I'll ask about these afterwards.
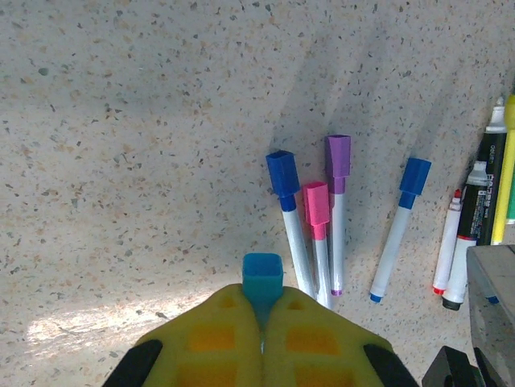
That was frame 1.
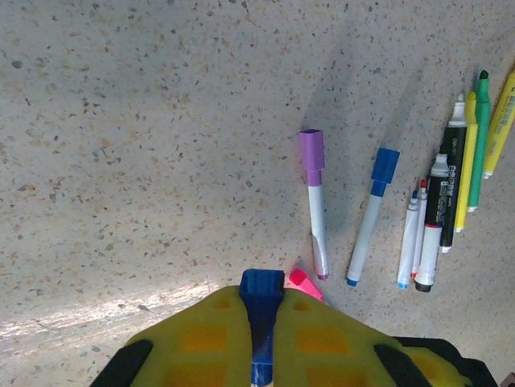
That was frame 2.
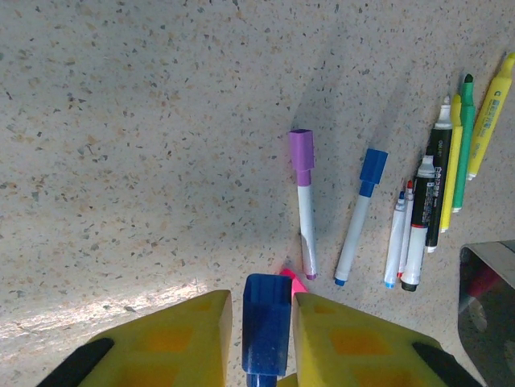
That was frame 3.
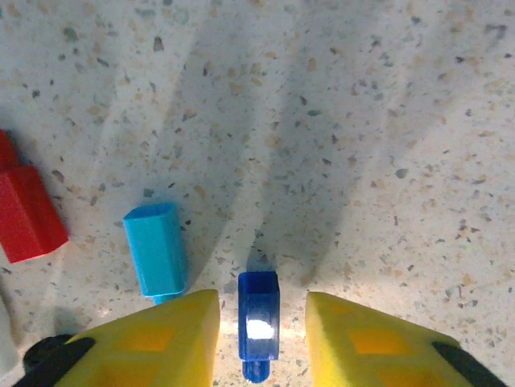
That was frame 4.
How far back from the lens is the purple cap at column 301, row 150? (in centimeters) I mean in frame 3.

19.0cm

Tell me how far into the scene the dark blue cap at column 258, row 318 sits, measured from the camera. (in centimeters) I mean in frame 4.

8.9cm

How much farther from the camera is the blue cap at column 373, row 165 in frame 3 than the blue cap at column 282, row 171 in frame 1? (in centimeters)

5.9cm

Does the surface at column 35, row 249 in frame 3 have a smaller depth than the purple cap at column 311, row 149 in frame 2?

Yep

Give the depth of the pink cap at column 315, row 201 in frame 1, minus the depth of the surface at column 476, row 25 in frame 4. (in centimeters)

10.3cm

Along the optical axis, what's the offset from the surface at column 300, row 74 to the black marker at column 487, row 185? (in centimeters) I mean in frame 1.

6.8cm

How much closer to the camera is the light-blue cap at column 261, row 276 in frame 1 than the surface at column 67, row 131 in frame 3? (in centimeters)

5.5cm

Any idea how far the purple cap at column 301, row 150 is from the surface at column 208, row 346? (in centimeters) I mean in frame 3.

14.5cm

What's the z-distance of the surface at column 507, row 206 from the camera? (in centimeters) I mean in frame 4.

9.5cm

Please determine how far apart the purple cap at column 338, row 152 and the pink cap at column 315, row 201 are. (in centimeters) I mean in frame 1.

3.1cm

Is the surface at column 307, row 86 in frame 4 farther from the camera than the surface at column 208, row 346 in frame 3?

Yep

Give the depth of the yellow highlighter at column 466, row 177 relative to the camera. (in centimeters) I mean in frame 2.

27.0cm

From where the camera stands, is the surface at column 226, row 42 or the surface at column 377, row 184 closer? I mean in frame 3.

The surface at column 226, row 42

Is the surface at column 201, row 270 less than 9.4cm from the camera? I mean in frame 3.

Nope

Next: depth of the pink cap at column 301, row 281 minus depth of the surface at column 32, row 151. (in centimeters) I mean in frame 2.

8.0cm

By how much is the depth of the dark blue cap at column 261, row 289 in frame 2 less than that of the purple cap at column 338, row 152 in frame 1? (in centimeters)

9.6cm

